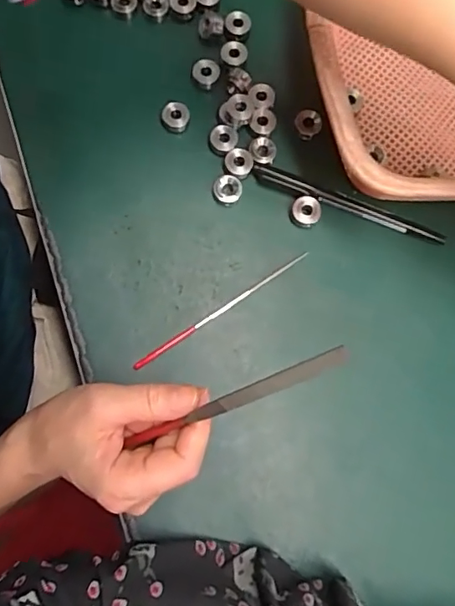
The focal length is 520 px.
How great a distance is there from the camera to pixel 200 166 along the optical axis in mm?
368

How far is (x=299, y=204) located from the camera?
35.8 centimetres

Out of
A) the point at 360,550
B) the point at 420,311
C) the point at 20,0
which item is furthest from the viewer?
the point at 420,311

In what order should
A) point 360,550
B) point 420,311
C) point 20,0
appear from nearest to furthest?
point 20,0 → point 360,550 → point 420,311

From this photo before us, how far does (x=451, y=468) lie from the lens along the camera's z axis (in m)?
0.346

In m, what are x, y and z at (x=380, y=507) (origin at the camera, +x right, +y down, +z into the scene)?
(0.093, 0.125, 0.338)

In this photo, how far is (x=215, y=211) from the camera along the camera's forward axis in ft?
1.192

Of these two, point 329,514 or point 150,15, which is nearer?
point 329,514

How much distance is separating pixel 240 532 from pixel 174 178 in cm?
23.5

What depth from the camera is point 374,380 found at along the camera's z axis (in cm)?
35.5

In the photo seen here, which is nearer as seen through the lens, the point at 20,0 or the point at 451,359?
the point at 20,0

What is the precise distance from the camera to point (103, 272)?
1.140 feet

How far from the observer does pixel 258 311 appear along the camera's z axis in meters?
0.355

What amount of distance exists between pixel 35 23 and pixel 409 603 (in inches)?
18.10

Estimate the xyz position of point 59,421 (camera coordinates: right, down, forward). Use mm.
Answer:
(-88, 62, 275)

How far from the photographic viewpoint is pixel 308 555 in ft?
1.078

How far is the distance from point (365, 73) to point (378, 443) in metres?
0.259

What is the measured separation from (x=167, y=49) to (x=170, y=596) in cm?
35.6

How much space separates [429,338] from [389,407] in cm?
5.4

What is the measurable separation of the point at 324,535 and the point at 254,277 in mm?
163

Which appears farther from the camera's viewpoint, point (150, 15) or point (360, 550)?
point (150, 15)

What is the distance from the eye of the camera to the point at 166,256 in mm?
354

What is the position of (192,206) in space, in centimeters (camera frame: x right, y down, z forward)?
(-2.4, -6.8, 36.3)
